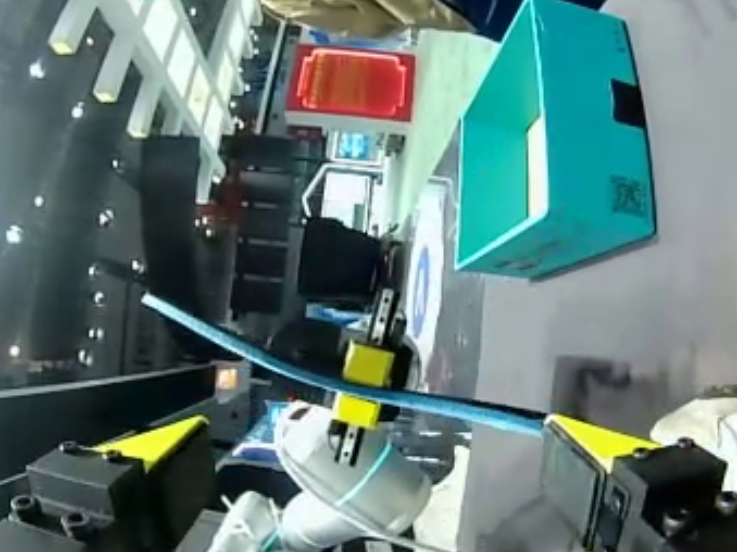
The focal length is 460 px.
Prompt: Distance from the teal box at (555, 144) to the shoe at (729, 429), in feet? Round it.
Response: About 1 foot.

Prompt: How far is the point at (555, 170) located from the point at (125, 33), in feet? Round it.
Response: 25 feet or so.

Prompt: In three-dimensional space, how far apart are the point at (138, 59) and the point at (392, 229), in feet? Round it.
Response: Close to 17 feet.

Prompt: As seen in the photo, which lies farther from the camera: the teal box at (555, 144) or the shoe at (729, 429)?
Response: That's the teal box.

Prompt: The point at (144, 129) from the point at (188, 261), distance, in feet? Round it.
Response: Around 8 feet, point to point.

